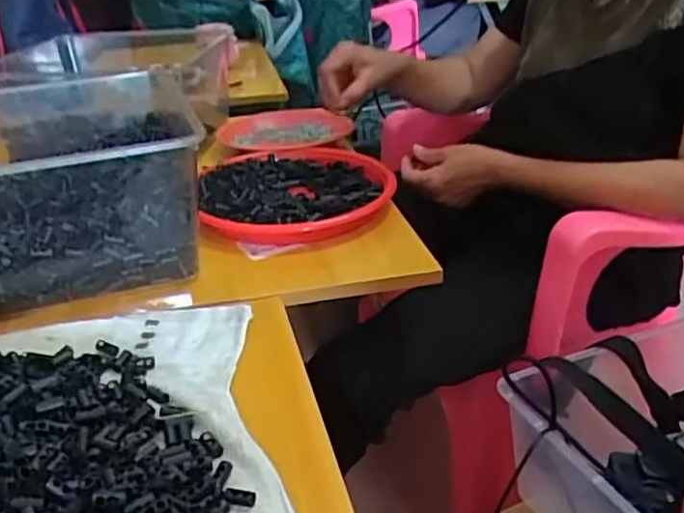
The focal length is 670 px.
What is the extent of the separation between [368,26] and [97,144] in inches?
54.36

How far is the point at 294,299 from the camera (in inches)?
24.10

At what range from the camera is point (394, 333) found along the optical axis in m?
0.727

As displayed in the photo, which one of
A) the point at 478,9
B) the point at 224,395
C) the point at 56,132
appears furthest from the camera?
the point at 478,9

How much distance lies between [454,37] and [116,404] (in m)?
2.010

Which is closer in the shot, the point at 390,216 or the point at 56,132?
the point at 390,216

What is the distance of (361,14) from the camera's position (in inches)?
75.47

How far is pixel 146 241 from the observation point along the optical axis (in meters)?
0.597

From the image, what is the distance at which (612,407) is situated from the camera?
710mm

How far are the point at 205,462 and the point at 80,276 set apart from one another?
0.821 feet

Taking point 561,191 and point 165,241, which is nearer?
point 165,241

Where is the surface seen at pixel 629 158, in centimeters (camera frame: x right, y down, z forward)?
(32.3, -11.0, 76.6)

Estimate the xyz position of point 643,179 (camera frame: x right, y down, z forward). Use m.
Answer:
(0.328, -0.084, 0.742)

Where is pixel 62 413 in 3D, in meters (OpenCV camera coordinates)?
(-0.184, 0.103, 0.435)

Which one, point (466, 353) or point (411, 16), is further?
point (411, 16)

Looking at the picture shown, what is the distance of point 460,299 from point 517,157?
0.646 ft

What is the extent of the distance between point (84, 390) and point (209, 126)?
666mm

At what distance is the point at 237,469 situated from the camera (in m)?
0.416

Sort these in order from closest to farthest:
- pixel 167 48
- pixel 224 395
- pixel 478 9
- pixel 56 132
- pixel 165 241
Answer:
pixel 224 395 → pixel 165 241 → pixel 56 132 → pixel 167 48 → pixel 478 9

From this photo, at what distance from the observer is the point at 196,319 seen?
1.864 feet

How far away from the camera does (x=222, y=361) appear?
517 mm

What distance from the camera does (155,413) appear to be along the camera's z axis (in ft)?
1.502

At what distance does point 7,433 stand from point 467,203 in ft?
1.907
